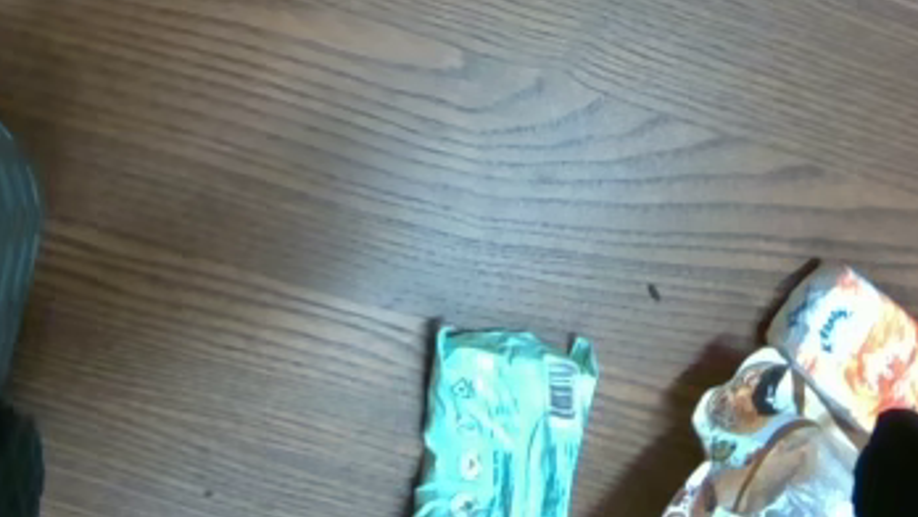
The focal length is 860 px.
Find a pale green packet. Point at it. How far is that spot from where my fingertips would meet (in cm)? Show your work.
Where the fingertips would meet: at (430, 449), depth ≈ 9.5 cm
Pale green packet: at (507, 389), depth ≈ 36.8 cm
Forward = object depth - fingertip depth = 36.8 - 9.5 = 27.3 cm
Right of the fingertips ≈ 3.0 cm
Down from the fingertips ≈ 7.1 cm
Distance = √(forward² + right² + down²) = √(27.3² + 3.0² + 7.1²) = 28.4 cm
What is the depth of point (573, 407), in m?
0.369
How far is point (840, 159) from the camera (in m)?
0.423
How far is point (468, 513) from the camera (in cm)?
36.2
